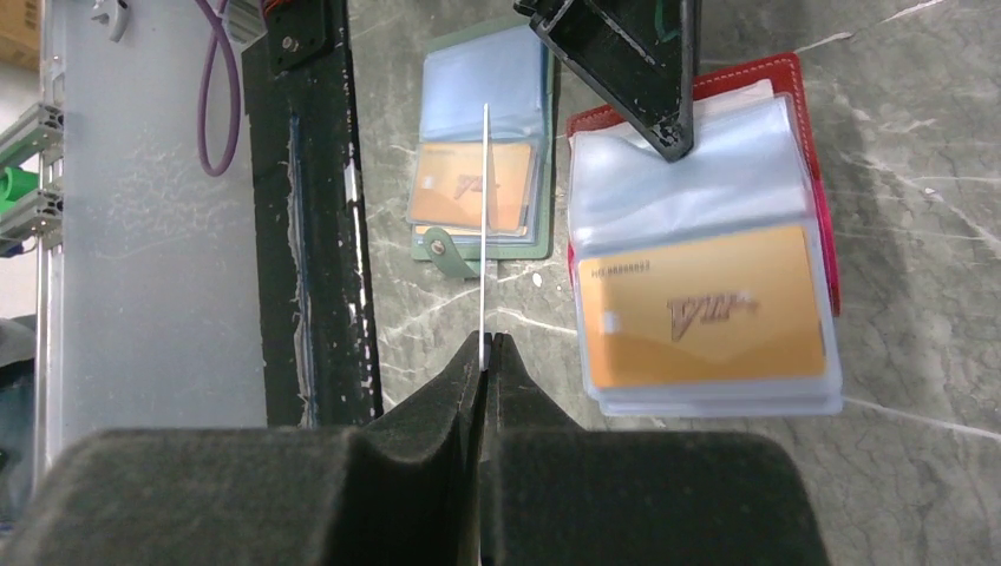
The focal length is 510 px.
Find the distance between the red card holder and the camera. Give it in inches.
8.3
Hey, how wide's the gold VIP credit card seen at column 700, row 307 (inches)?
2.2
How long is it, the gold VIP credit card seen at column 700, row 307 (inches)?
3.4
